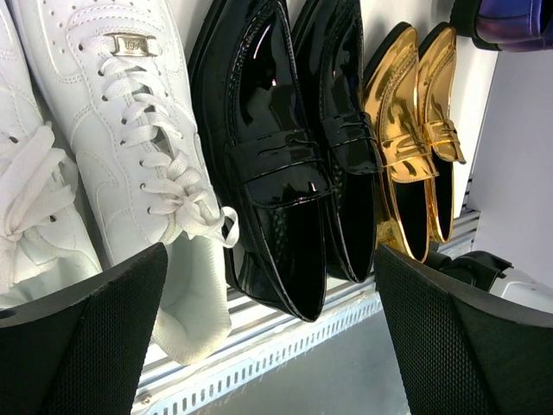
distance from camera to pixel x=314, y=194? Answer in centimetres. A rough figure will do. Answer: About 27 cm from the camera.
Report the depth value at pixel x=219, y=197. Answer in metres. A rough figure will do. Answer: Roughly 0.28 m from the viewpoint.
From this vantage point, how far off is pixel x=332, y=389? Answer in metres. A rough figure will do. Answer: Around 0.57 m.
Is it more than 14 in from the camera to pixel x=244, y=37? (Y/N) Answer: N
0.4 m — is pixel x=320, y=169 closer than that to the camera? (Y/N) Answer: Y
